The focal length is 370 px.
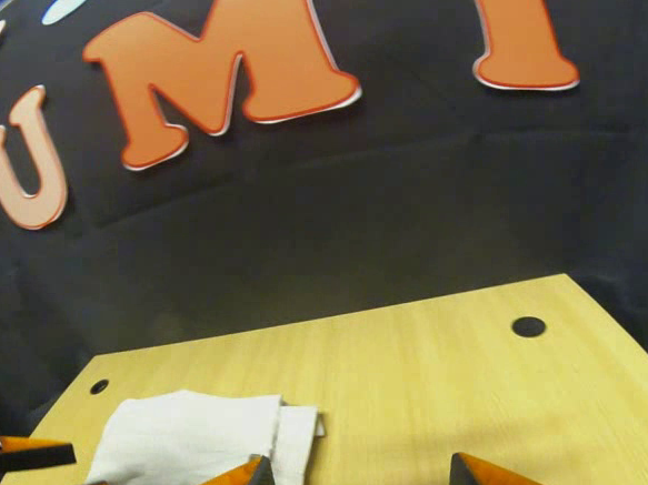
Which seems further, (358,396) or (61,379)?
(61,379)

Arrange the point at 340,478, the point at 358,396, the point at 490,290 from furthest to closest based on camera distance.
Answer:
the point at 490,290 → the point at 358,396 → the point at 340,478

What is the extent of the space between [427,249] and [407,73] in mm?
323

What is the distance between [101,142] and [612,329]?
0.88 metres

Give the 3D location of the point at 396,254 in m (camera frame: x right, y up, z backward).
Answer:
(0.121, -0.022, -0.591)

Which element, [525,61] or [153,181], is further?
[153,181]

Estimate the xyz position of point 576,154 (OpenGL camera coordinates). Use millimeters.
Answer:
(392, 185, -454)

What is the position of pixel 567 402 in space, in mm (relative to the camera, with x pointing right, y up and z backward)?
(290, -201, -308)

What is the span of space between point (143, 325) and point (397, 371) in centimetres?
57.1

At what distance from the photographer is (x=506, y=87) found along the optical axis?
42.1cm

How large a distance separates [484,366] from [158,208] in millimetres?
584

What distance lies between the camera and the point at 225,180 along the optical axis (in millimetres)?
535

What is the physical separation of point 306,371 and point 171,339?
0.38 metres

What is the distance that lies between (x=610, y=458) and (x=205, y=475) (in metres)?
0.47

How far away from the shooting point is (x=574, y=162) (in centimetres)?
46.2

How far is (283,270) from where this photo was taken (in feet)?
2.04

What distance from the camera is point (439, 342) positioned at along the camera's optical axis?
1.652 ft

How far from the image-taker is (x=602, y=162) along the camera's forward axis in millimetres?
449

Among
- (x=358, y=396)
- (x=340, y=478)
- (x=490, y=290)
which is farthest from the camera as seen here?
(x=490, y=290)

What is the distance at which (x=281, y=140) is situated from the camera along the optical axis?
0.50 metres

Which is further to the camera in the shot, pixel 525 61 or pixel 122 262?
pixel 122 262

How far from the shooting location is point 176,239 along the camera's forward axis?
596mm

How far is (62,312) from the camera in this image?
2.313 ft
